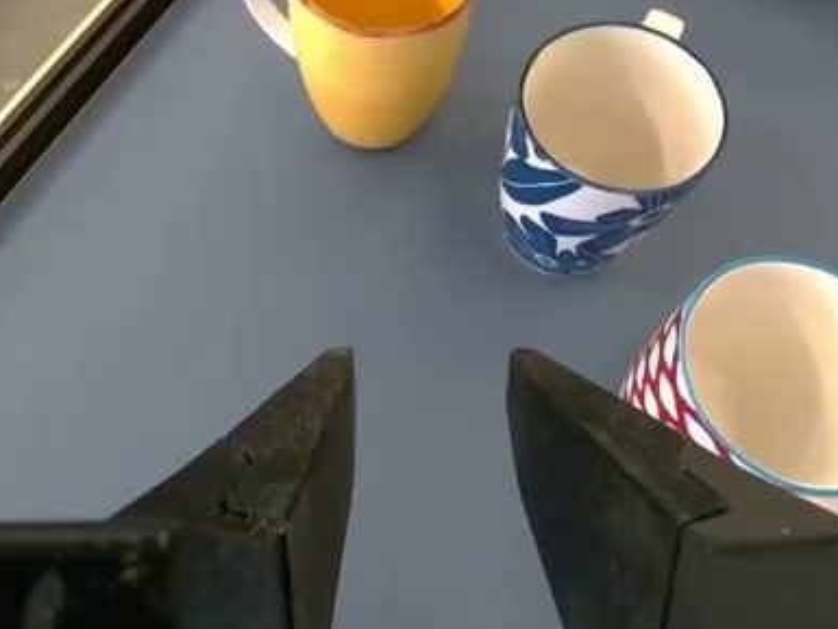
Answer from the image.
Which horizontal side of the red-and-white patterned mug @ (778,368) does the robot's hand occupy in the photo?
left

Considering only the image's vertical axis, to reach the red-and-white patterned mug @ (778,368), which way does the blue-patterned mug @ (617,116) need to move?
down

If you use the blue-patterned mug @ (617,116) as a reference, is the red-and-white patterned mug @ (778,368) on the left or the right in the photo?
right

